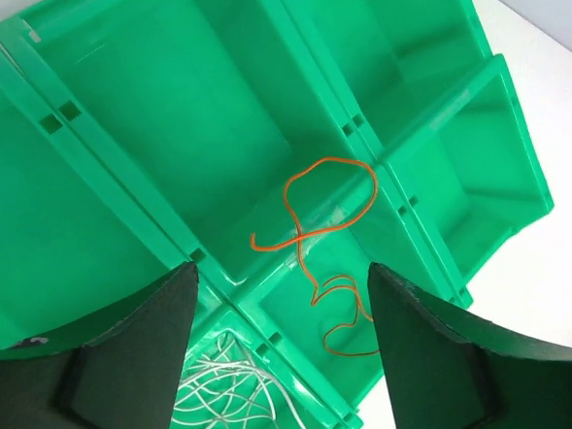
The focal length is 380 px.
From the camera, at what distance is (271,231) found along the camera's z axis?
22.9cm

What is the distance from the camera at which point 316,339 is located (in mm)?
318

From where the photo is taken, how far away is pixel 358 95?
12.07 inches

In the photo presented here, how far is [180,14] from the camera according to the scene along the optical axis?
0.244 metres

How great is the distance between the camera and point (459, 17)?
0.251m

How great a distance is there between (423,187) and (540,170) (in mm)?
89

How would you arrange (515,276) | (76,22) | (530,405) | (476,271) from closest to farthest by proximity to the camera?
(530,405)
(76,22)
(476,271)
(515,276)

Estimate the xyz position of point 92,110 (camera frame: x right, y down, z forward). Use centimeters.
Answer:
(-11.8, -6.4, 23.4)

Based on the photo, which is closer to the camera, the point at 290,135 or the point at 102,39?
the point at 102,39

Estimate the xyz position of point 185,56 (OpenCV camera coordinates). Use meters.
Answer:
(-0.065, -0.103, 0.250)

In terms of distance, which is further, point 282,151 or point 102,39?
point 282,151

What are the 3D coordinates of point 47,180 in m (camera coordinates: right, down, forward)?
(-0.143, -0.021, 0.226)

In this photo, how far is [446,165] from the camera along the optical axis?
0.350m

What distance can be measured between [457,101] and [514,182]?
11.2 cm

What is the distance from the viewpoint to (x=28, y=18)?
0.584 ft

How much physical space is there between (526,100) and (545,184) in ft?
0.449

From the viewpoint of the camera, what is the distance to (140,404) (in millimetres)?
88

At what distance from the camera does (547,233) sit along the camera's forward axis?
1.417 ft

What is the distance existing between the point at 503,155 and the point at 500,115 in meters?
0.037

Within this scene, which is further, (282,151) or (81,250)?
(282,151)

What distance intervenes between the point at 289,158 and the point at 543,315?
0.384 meters

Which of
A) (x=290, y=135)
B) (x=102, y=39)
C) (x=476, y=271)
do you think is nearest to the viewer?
(x=102, y=39)
